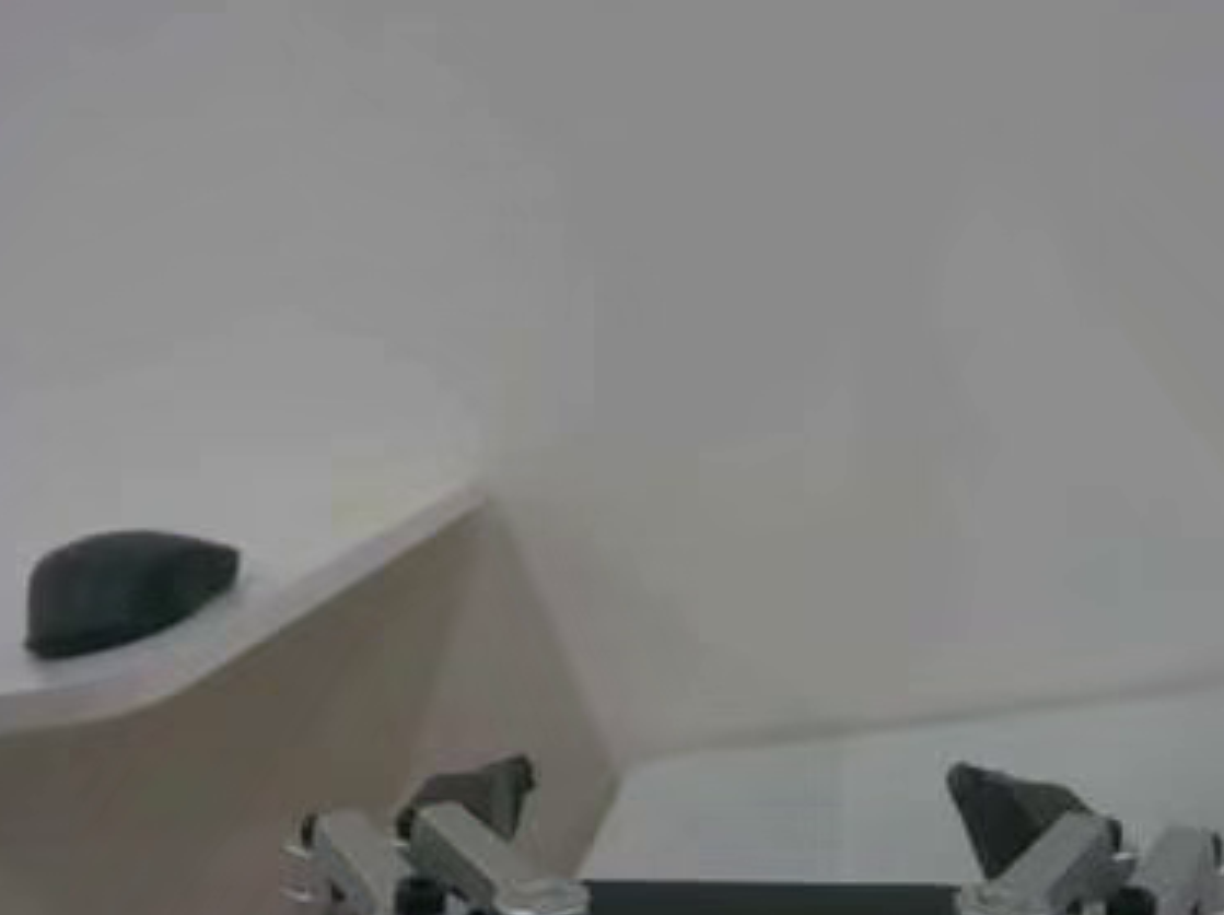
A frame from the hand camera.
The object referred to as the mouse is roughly 89 mm long.
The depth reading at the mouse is 433 mm.
